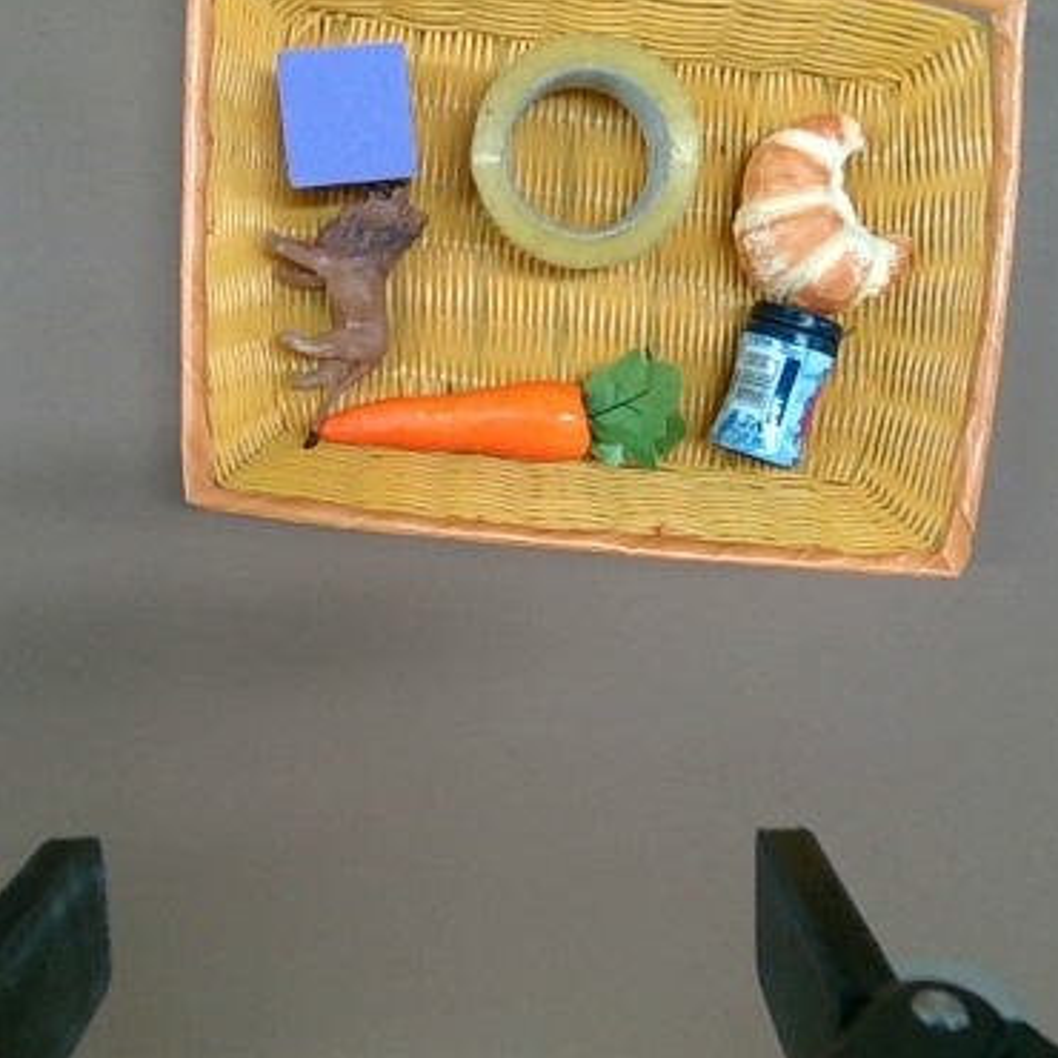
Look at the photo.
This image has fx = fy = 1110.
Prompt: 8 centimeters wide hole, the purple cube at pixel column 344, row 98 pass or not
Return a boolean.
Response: true

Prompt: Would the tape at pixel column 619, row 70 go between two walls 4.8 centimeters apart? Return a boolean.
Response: false

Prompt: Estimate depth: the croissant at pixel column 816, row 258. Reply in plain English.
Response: Depth: 54.6 centimeters.

